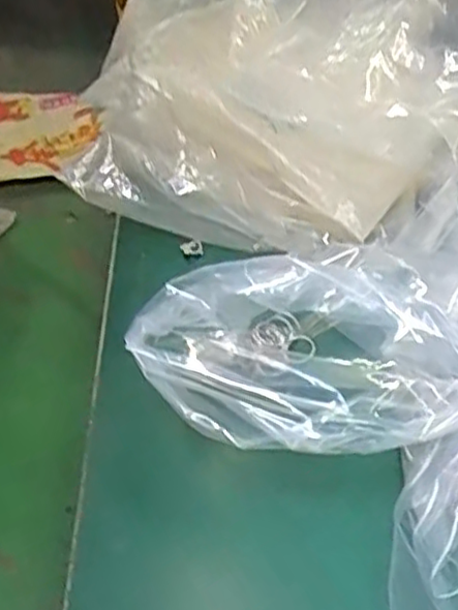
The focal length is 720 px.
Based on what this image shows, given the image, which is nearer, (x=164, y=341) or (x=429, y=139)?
(x=164, y=341)

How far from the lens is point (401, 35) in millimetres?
724

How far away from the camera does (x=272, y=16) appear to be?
2.549ft

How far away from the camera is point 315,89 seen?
2.240 feet

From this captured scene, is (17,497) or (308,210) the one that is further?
(17,497)

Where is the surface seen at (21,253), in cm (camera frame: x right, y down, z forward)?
(-42.8, -10.4, 149.6)

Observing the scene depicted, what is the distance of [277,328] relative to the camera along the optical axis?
0.490 metres

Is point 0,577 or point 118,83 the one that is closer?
point 118,83

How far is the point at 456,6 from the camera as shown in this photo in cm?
74.3

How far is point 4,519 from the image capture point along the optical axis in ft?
3.727

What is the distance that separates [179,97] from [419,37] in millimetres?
290

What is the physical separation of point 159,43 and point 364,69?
0.649ft

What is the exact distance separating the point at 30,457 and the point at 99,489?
790 mm

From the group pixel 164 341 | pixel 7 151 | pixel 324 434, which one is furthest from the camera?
pixel 7 151

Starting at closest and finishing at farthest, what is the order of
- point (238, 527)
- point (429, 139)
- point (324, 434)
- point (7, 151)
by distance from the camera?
point (324, 434)
point (238, 527)
point (429, 139)
point (7, 151)

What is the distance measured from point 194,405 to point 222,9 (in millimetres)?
549

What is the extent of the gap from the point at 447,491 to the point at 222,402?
123 mm

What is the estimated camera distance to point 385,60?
28.09 inches

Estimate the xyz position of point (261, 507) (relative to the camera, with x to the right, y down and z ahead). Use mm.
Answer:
(20, 129, 454)

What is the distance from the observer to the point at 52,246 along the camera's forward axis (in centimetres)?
149.8

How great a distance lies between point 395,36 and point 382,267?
0.442m

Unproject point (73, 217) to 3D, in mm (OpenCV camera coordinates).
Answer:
(-324, -181, 1524)

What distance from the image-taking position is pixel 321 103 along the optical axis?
0.660 m
